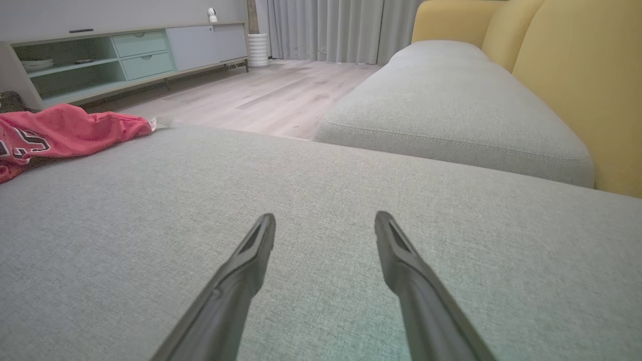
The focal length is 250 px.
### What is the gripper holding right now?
Nothing, it is empty.

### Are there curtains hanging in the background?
Yes, there are grey curtains at the back of the room.

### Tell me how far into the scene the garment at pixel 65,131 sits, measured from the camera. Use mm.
320 millimeters.

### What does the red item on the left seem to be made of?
It seems to be made of soft fabric.

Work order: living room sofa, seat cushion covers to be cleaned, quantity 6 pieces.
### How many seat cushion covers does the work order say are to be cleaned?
The work order says 6 pieces are to be cleaned.

